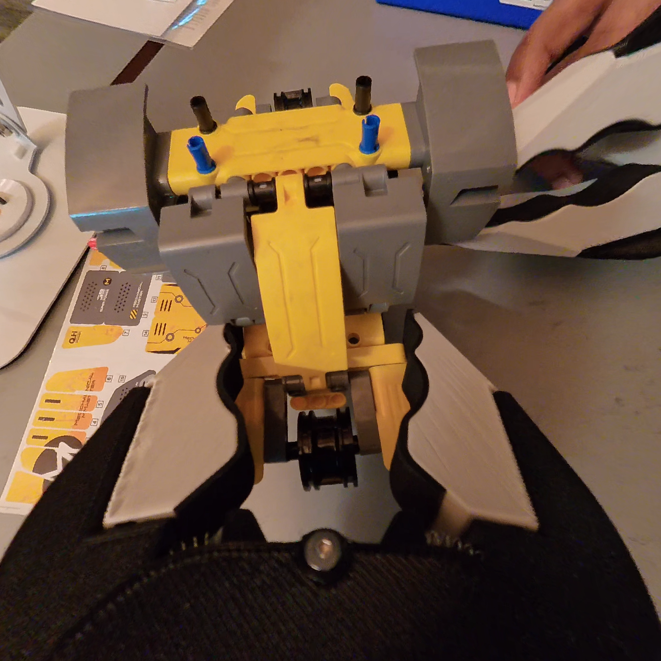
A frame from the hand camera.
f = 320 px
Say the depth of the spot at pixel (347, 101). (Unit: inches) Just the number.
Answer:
4.4
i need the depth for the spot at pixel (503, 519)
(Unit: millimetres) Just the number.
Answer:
59
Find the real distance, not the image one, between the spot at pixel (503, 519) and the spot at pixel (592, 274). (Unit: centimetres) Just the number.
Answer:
21.3
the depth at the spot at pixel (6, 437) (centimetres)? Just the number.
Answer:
19.5
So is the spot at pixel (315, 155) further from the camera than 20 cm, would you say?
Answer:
Nope.
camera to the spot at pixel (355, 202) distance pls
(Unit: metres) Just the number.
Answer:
0.089
